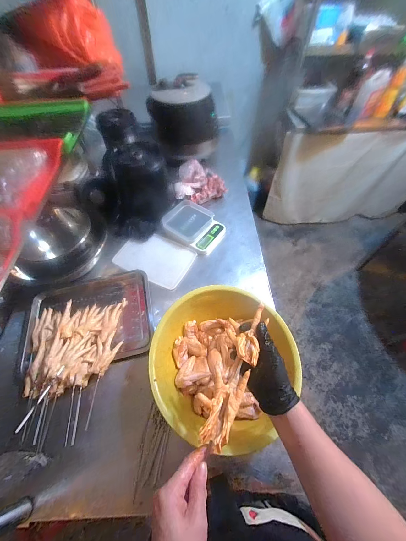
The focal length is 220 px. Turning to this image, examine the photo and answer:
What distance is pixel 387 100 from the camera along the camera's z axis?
1263mm

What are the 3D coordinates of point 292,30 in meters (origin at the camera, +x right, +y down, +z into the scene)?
(0.516, -1.384, 1.265)

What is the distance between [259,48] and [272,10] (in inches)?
6.60

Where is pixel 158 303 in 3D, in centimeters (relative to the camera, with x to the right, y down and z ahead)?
(-13.3, 9.9, 65.2)

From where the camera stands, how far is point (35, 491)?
17.47 inches

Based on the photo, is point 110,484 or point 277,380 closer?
point 277,380

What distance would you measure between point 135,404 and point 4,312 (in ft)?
1.56

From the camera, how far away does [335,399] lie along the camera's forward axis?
3.926 ft

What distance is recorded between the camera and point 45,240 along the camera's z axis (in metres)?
0.71

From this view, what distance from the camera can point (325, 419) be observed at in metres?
1.14

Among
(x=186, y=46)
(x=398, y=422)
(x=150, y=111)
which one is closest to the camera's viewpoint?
(x=150, y=111)

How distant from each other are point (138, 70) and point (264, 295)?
1657mm

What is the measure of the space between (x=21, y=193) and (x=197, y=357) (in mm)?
519

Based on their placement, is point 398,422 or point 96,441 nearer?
point 96,441

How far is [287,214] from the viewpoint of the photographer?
176.6 centimetres

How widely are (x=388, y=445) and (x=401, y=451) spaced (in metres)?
0.06

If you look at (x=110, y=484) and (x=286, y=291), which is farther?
(x=286, y=291)

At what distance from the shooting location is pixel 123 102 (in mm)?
1467

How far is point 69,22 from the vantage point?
0.67m

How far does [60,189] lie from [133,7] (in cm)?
127.7

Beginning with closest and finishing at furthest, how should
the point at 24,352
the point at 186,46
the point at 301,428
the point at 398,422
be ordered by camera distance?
the point at 301,428
the point at 24,352
the point at 398,422
the point at 186,46

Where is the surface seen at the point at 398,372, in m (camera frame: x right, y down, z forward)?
(1.138, 0.593, 1.279)

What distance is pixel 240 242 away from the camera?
2.590 ft
